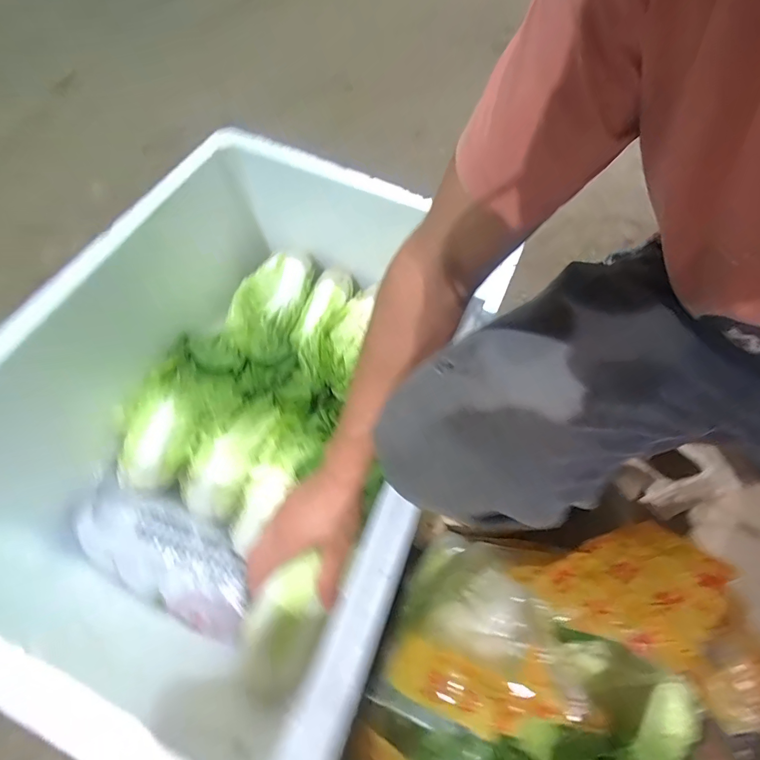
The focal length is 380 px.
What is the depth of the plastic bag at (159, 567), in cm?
49.4
